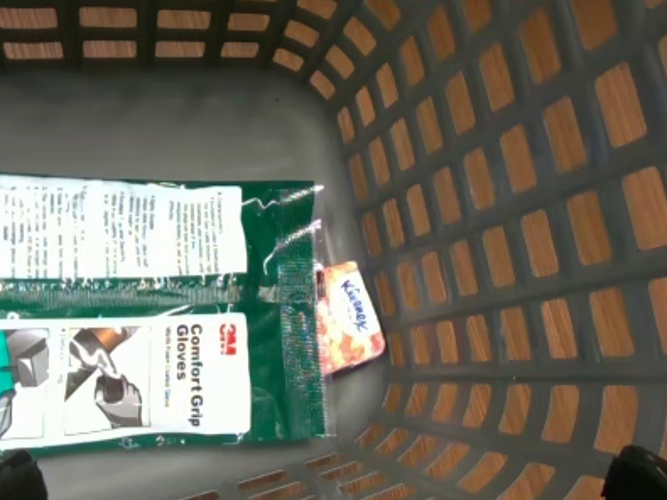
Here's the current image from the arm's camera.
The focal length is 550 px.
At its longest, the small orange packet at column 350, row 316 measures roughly 0.056 meters.
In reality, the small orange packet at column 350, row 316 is 0.032 meters wide.
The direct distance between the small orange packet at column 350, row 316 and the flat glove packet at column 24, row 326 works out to 0.159 meters.
